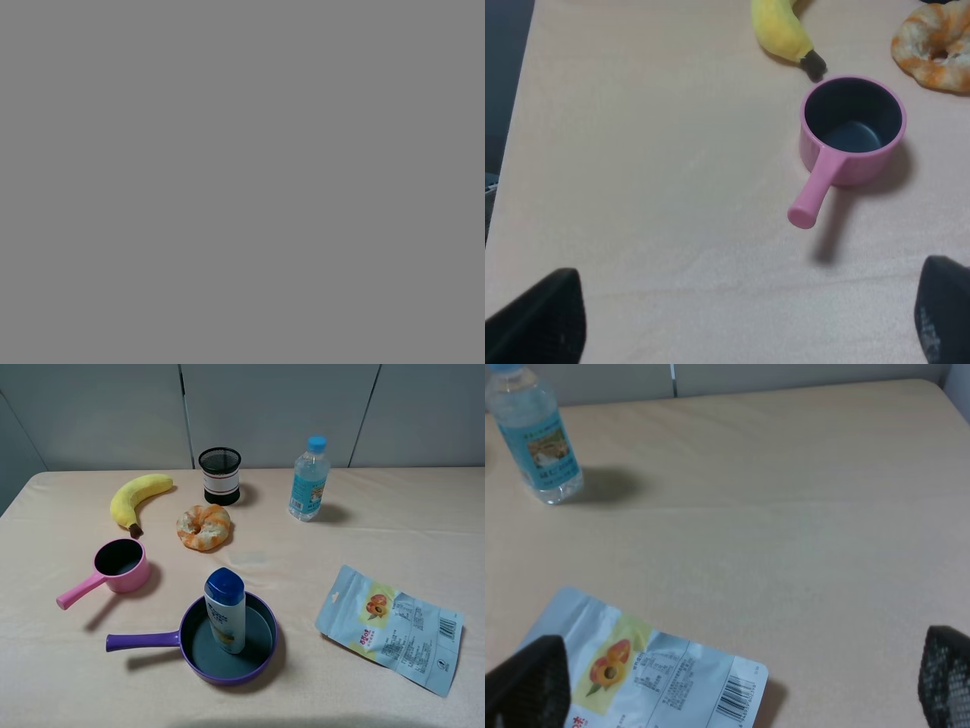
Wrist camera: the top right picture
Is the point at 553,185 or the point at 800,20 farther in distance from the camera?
the point at 800,20

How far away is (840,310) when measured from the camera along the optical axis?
1.005ft

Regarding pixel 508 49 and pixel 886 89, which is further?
pixel 508 49

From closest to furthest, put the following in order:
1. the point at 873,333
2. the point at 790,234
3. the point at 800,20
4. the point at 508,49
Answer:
the point at 873,333, the point at 790,234, the point at 800,20, the point at 508,49

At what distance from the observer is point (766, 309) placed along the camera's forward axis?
1.024 ft

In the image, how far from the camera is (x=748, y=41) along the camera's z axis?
48.0 cm

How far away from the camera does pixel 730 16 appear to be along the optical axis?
510mm

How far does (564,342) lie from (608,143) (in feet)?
1.143

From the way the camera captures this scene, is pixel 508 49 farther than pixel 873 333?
Yes

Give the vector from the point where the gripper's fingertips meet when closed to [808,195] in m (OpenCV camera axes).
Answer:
(0.057, -0.013, 0.187)

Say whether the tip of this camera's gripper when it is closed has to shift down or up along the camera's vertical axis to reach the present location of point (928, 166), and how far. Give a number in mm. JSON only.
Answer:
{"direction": "up", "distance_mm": 35}

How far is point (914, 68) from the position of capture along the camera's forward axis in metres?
0.416

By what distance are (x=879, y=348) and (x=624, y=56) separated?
1.388ft

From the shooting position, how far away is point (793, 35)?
42.6cm

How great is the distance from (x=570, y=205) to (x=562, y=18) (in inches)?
11.89

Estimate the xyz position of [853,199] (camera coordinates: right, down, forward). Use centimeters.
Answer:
(12.0, 3.3, 35.6)

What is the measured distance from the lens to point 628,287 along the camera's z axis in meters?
0.332

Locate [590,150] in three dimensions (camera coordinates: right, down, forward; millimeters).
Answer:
(-149, -16, 413)

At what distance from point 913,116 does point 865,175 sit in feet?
0.361

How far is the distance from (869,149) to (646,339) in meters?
0.272

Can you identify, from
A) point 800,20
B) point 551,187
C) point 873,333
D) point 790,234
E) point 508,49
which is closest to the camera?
point 873,333

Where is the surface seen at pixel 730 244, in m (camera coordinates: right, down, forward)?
(0.004, 0.073, 0.344)

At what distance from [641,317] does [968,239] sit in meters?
0.288

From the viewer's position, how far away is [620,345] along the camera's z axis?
30.8cm

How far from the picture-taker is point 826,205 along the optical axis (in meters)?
0.356

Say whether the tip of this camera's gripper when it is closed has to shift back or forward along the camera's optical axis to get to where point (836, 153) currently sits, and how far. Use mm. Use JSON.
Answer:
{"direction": "forward", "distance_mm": 207}

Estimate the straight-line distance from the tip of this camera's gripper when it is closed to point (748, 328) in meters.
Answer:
0.225
